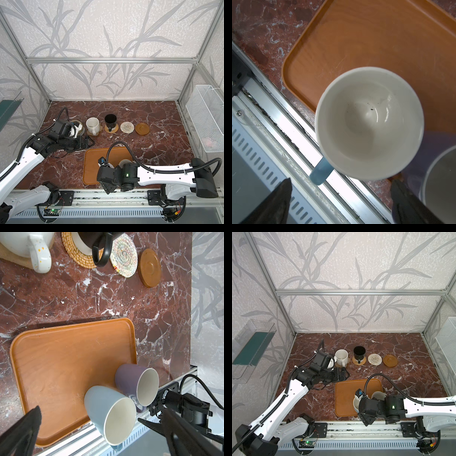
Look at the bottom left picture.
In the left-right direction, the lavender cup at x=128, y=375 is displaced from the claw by 0.07 meters right.
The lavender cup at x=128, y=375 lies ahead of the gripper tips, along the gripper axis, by 0.19 meters.
